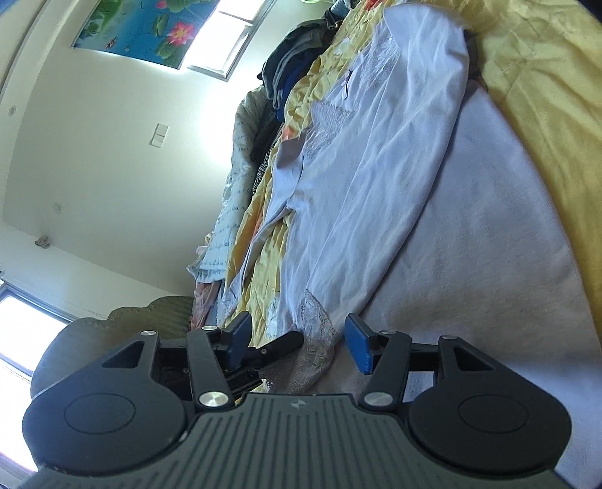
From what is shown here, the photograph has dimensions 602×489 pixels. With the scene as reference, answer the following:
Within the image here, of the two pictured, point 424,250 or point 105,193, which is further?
point 105,193

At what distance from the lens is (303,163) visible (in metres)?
0.411

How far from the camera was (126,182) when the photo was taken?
1.879 m

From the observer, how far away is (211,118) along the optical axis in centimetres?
188.7

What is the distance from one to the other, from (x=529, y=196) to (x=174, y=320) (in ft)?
6.821

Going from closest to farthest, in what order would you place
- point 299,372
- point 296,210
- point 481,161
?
point 481,161 < point 299,372 < point 296,210

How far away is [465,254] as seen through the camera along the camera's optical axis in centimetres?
12.4

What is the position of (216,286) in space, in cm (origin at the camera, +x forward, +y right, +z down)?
(114.7, -34.1, 14.0)

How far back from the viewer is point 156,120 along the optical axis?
1.784 meters

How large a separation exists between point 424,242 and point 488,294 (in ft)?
0.185

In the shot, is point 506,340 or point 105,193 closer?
point 506,340

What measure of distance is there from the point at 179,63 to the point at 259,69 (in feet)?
2.078

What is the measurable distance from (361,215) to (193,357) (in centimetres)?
18.4

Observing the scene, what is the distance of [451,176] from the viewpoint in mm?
145

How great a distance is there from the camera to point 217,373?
68 millimetres

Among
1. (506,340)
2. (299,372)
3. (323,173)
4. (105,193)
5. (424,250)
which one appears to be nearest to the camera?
(506,340)

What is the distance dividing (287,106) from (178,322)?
1.729 m

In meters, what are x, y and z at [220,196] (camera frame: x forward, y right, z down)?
(2.101, -0.596, -0.439)

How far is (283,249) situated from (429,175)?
24.6 centimetres

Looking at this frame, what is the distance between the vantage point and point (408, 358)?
0.077 m

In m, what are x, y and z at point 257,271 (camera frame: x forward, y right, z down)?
(0.477, -0.069, 0.031)

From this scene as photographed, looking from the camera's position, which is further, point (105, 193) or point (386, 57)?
point (105, 193)

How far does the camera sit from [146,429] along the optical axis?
1.66 inches
